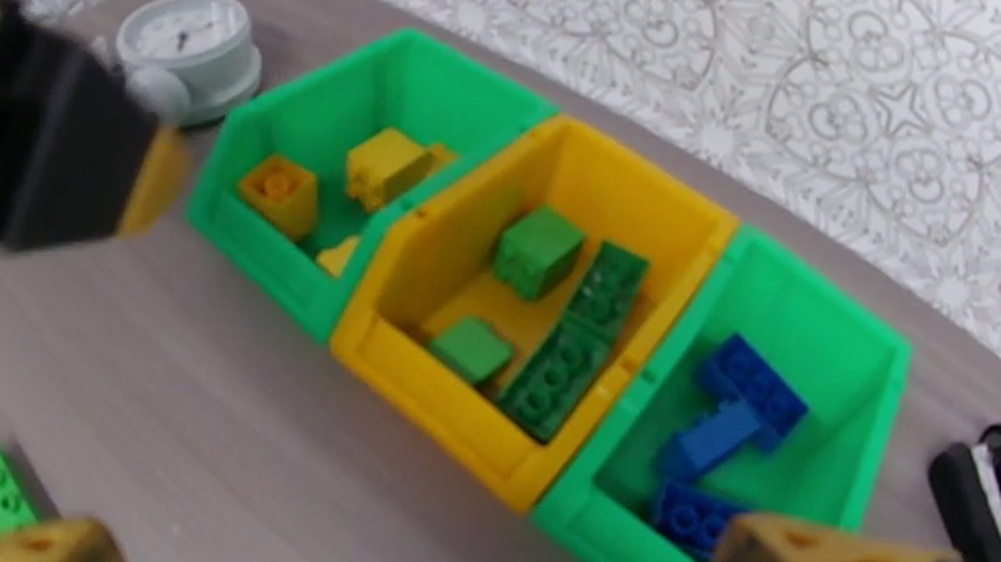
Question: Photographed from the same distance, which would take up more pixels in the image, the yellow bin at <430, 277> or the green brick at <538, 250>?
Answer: the yellow bin

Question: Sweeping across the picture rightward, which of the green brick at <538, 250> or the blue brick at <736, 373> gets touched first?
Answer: the green brick

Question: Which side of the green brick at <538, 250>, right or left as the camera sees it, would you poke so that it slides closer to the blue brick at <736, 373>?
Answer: left

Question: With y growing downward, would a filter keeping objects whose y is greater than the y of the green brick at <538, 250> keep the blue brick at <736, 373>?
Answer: yes

